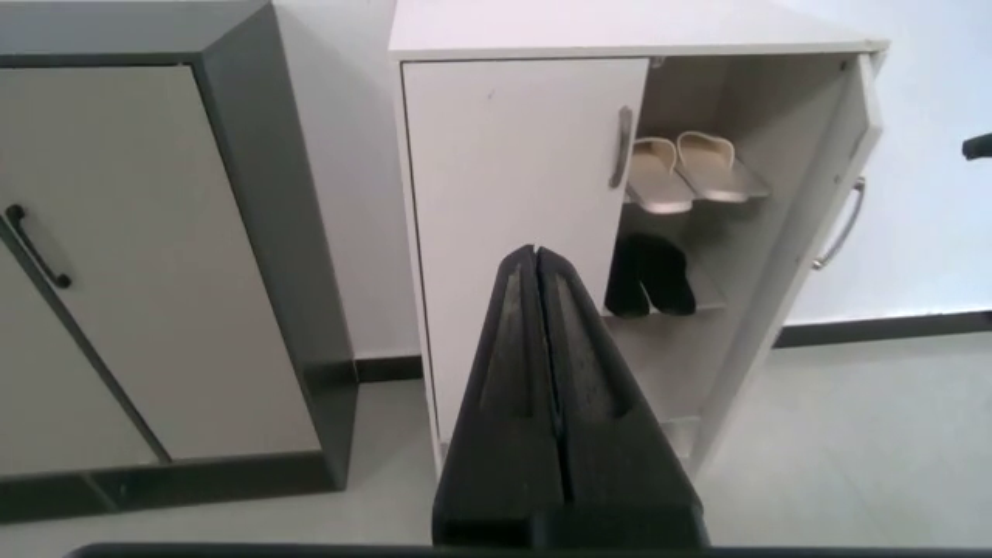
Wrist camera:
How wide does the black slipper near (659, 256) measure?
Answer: 8.5 centimeters
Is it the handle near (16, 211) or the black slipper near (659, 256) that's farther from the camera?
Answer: the black slipper
